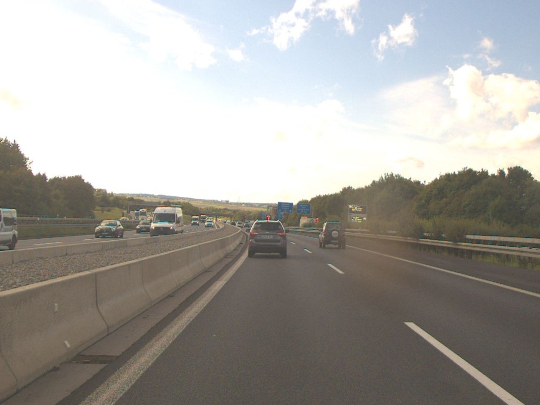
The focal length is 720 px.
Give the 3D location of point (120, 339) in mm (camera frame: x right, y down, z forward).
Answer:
(-2032, 1782, 9821)

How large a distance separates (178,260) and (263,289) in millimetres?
2675

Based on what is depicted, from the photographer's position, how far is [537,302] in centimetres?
1454

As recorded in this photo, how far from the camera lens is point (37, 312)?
25.2ft

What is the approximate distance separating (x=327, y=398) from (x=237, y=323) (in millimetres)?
5115

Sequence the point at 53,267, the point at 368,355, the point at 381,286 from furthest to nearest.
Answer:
the point at 381,286 → the point at 53,267 → the point at 368,355

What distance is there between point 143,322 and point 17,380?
4889 millimetres

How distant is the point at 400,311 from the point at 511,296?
4080mm

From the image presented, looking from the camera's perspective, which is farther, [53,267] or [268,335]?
[53,267]

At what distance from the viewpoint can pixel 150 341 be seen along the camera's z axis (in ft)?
31.0

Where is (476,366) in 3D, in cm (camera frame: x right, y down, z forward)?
(227, 172, 781)

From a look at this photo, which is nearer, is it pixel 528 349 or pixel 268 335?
pixel 528 349

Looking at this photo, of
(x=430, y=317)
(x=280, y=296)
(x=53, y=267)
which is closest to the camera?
(x=430, y=317)

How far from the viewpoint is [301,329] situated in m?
10.7

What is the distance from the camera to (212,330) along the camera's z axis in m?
10.6

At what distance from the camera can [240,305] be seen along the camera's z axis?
1375 cm

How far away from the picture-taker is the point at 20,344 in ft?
23.3

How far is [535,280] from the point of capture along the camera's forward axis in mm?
20263

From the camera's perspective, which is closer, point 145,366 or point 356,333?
point 145,366

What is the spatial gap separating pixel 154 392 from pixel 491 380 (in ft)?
10.9

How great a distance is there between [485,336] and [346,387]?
4.03 metres

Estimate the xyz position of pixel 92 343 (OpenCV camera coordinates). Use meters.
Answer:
(-2.26, 1.71, 9.19)

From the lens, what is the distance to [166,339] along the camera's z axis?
9.68 metres
